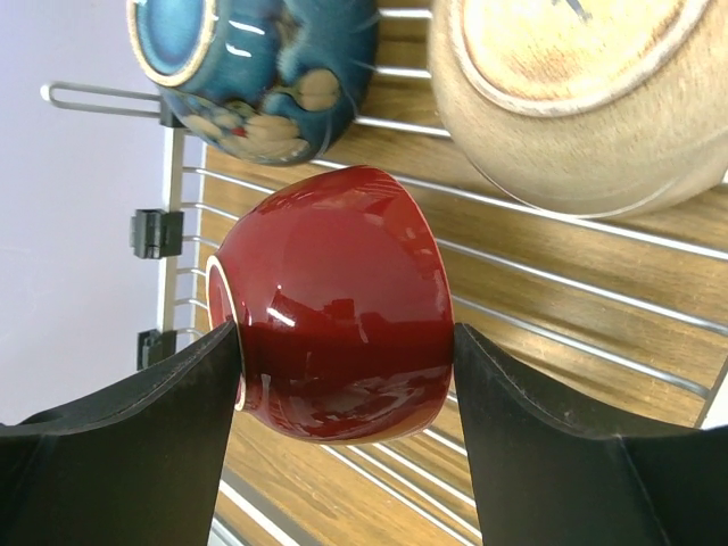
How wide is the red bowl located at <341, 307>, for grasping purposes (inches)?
2.7 in

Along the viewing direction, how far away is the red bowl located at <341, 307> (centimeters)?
13.2 cm

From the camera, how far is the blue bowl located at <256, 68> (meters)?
0.182 m

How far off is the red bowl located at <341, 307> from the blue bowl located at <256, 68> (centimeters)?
11.3 cm

